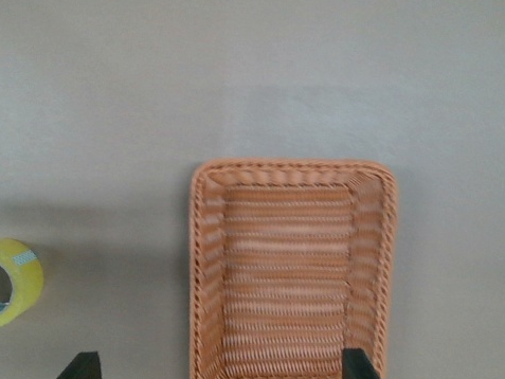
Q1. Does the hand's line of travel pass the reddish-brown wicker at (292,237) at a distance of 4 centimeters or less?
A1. No.

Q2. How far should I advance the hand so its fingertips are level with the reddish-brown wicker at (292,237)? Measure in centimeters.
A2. Around 38.7 centimeters forward.

